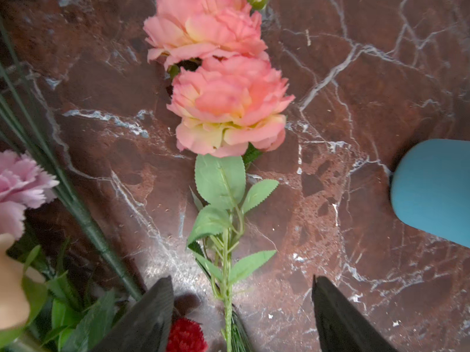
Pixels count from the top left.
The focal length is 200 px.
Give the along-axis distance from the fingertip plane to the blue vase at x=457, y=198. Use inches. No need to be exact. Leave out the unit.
3

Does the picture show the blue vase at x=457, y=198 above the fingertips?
yes

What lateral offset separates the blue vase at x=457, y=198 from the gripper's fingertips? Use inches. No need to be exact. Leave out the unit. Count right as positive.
8

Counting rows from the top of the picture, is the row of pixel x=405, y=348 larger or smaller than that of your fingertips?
larger

